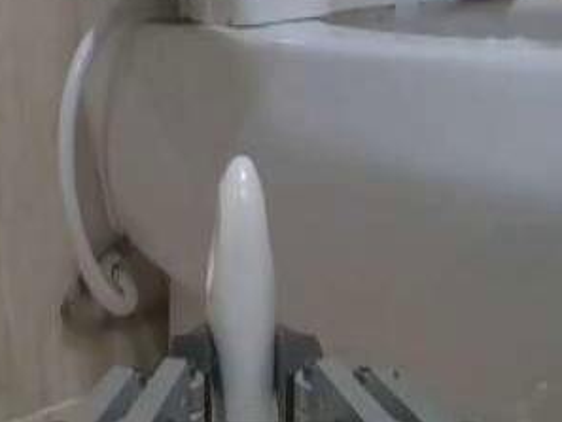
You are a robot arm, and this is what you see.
Guess how far pixel [38, 316] is from the lens. I need it in inches. No need to be exact. Leave out the unit. -> 33
What depth does the camera see pixel [559, 277] at? I need it in inches. No need to be exact. Leave out the unit. -> 14
What's the range from the camera to pixel [309, 29]? I need it in inches. No need to be exact. Leave out the unit. -> 18
Which of pixel [156, 211] and pixel [298, 133] is the camera farther from? -> pixel [156, 211]
Looking at this photo, what's the depth of pixel [256, 42]? I need it in inches. No need to be exact. Leave out the unit. -> 18
Is pixel [402, 337] in excess of 7 inches from the lens? Yes or no? -> Yes
